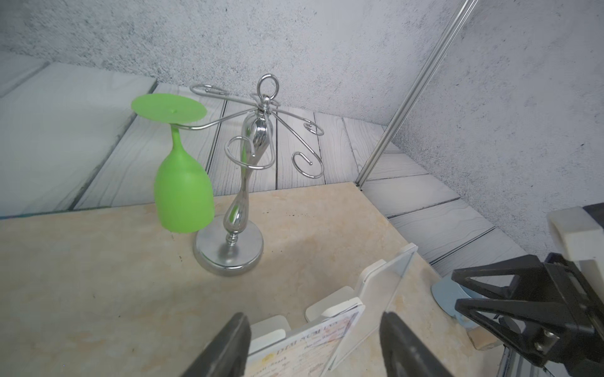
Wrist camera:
In the approach direction, what's the distance between the fingertips and the chrome stand seen at (229, 258)?
roughly 0.274 m
Which way is the chrome stand seen at (229, 258) from the gripper, left or right?
left
